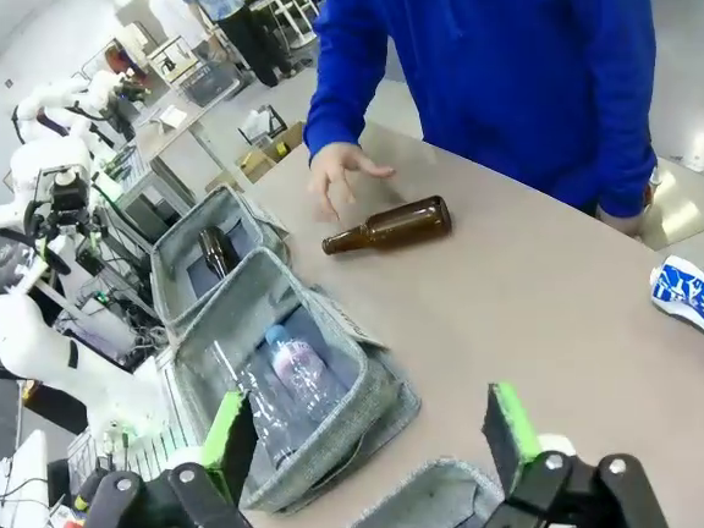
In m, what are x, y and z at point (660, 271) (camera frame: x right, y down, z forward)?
(0.305, 0.007, 0.362)

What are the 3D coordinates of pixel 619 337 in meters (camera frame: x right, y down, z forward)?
(0.274, 0.075, 0.392)

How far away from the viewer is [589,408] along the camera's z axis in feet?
1.20

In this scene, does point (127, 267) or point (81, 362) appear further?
point (127, 267)

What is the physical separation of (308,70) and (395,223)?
404.0cm

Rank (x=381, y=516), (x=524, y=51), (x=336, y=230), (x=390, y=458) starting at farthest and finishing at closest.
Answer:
(x=336, y=230) > (x=524, y=51) > (x=390, y=458) > (x=381, y=516)

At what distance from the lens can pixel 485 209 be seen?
59.6 cm

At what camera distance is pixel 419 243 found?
2.029 ft

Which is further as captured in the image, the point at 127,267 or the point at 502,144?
the point at 127,267

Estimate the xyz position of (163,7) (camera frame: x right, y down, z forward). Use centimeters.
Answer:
(-198.2, -267.7, 378.0)

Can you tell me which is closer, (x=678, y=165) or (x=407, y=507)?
(x=407, y=507)

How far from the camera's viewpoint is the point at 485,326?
48.5 cm

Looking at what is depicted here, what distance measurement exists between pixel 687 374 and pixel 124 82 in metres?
2.46

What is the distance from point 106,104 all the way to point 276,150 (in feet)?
3.30

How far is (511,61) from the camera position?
535 millimetres

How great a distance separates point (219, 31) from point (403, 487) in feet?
16.12

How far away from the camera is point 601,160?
591 millimetres

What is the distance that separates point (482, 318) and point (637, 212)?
37.6 cm

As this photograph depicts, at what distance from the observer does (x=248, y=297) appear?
62.7 cm

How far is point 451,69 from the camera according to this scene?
23.34 inches

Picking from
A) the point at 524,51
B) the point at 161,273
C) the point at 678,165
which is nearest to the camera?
the point at 524,51

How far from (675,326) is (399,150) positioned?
1.841 ft

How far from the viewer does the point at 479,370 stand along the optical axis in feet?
1.49
